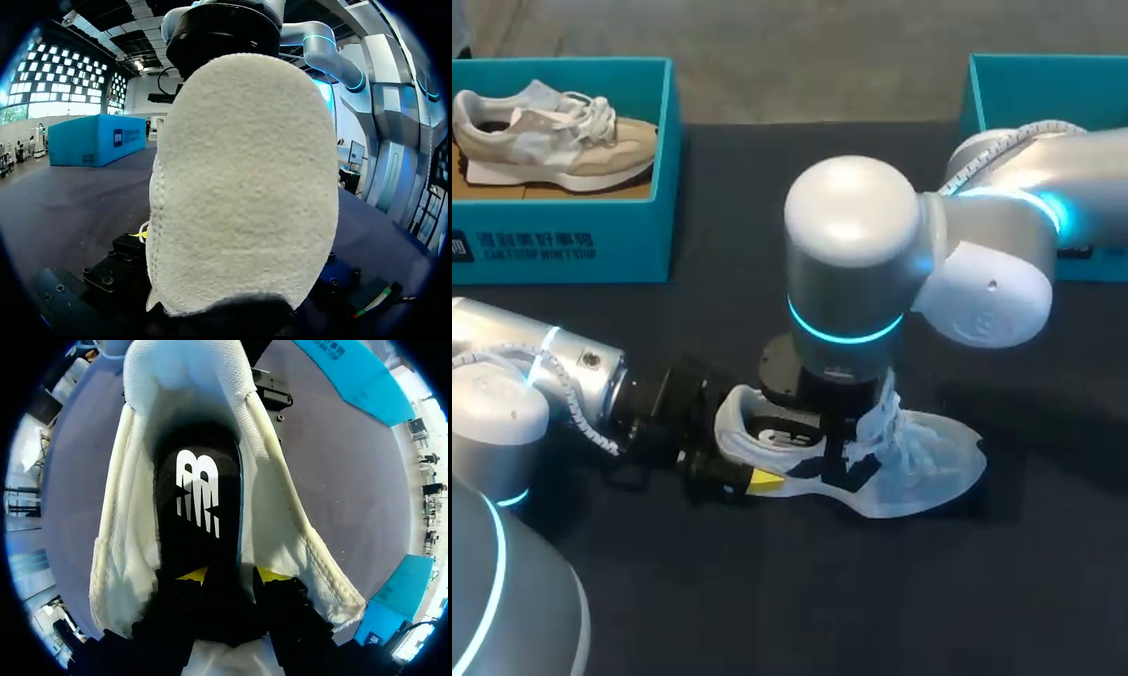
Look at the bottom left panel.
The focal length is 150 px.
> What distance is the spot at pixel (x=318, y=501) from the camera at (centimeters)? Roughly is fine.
Its depth is about 15cm.
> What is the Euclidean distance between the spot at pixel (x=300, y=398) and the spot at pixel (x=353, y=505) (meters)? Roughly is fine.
I'd say 0.17m.
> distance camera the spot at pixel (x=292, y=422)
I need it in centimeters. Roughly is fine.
Estimated at 14cm.
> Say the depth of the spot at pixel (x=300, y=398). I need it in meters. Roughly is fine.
Close to 0.15m.
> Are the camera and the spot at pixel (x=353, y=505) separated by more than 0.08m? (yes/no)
Yes.
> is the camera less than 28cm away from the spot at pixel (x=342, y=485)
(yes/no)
Yes.
